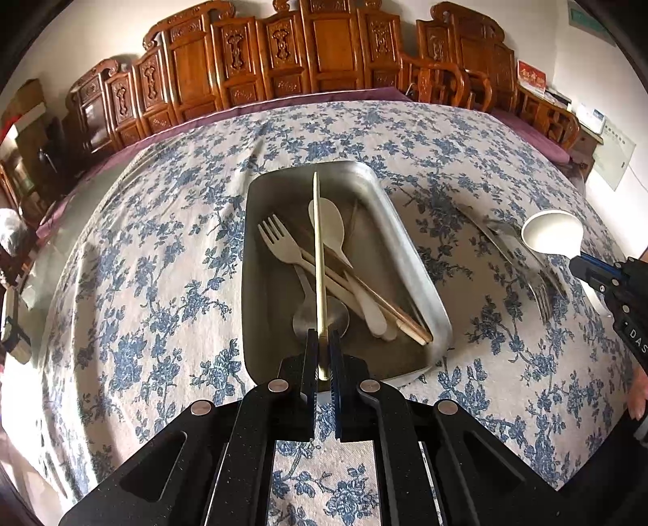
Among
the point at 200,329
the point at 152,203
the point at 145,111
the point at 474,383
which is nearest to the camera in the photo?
the point at 474,383

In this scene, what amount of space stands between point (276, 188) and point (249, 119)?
395 mm

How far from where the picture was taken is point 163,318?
20.7cm

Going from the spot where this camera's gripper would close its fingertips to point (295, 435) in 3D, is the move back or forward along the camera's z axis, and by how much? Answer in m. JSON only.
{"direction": "back", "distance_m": 0.067}

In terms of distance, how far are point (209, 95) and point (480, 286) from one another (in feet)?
4.42

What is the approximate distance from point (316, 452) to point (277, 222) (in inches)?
7.63

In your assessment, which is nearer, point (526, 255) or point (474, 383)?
point (474, 383)

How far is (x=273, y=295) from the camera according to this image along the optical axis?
0.703 ft

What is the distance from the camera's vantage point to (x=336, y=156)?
13.65 inches

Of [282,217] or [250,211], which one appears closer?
[250,211]

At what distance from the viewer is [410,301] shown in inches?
7.71

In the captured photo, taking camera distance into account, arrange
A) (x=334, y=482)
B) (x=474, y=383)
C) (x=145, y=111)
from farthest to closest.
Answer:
(x=145, y=111)
(x=474, y=383)
(x=334, y=482)

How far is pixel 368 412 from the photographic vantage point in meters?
0.07

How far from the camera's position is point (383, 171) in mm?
317

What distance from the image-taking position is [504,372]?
0.515 feet

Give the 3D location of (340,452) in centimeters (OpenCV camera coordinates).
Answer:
(1.2, 12.2, 13.9)

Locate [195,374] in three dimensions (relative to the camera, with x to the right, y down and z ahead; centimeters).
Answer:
(-10.6, 8.2, 17.6)

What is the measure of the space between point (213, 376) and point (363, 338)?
12.4cm

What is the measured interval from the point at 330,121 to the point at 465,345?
467 mm

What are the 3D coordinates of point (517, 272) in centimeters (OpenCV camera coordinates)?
(21.1, -0.3, 21.1)

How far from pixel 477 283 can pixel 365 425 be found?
20.3cm

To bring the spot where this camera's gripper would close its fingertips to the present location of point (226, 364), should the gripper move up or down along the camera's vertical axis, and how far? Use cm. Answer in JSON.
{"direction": "down", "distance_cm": 3.7}

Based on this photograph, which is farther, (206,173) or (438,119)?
(438,119)

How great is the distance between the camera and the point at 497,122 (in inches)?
19.50

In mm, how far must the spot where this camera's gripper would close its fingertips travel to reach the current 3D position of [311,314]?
69

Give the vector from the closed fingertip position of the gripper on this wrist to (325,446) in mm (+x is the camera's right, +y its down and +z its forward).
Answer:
(2, 83, 12)

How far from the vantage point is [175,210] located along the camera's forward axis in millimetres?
302
